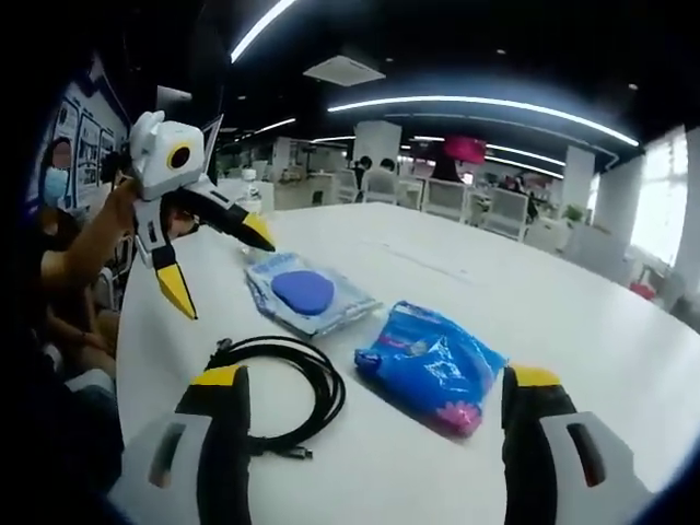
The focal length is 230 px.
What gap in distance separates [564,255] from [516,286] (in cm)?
127.8

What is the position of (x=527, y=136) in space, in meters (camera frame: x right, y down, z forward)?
(3.052, -2.588, 3.315)

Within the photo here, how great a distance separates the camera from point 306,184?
4401mm

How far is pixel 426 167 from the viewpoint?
3.61 meters

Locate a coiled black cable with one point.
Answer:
(287, 383)

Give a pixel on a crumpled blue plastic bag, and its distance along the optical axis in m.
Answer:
[429, 366], 0.178 m

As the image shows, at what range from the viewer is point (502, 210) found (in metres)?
2.35

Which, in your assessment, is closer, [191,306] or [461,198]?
[191,306]

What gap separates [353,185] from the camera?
343.0 centimetres

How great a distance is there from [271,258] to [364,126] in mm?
4908

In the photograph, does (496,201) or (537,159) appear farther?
(537,159)

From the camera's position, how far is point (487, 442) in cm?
14.1

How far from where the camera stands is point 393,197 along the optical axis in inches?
118.64

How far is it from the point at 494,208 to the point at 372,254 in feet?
8.09

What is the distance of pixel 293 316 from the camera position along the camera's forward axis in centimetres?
26.6

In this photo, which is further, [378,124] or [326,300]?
[378,124]

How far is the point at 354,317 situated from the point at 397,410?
4.64 inches

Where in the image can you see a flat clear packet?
[306, 293]

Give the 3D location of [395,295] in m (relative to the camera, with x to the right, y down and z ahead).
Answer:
(0.033, 0.046, 0.359)

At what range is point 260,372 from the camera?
192mm
